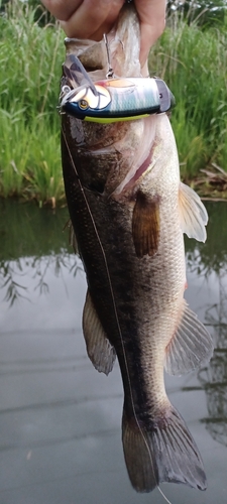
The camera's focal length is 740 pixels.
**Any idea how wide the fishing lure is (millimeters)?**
36 millimeters

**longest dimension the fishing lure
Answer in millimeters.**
90 millimeters

